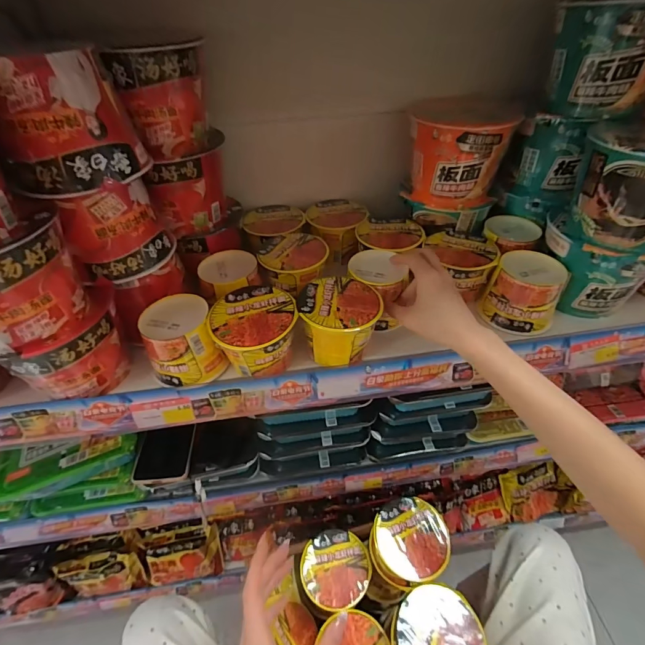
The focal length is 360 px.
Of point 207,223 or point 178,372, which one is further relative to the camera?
point 207,223

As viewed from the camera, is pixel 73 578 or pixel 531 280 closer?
pixel 531 280

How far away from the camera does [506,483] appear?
909 millimetres

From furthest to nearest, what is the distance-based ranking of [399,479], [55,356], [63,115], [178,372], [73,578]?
[73,578] → [399,479] → [178,372] → [55,356] → [63,115]

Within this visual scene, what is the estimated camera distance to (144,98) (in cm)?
38.4

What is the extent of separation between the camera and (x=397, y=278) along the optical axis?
46.1cm

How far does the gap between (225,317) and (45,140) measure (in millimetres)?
219

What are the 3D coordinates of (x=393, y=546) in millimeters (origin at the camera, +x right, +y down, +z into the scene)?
(149, 470, 751)

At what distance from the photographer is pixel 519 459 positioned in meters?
0.692

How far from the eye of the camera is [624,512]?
26.9cm

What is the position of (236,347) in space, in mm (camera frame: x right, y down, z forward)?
(-90, 26, 376)

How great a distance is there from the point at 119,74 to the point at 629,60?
1.785ft

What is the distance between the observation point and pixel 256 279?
475 mm

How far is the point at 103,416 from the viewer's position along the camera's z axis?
0.422 meters

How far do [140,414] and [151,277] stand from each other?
0.543ft

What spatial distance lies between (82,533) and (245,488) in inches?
11.32

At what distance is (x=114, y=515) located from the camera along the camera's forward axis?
24.32 inches

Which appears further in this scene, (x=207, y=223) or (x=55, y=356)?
(x=207, y=223)

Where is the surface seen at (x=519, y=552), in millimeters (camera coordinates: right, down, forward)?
(299, 349, 542)

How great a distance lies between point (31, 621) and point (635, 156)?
1.440 m

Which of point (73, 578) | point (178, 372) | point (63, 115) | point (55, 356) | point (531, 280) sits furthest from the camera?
point (73, 578)

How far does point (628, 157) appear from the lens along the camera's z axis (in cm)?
36.3

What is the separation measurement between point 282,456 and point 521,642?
392mm
